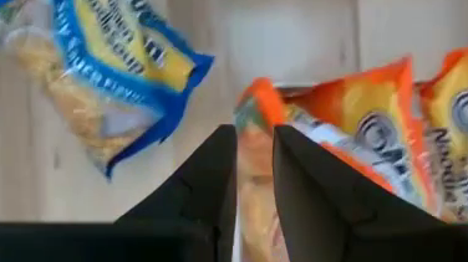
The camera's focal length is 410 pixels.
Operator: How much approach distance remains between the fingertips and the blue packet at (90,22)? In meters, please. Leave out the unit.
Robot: 0.131
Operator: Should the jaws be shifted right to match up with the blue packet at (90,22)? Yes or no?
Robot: No
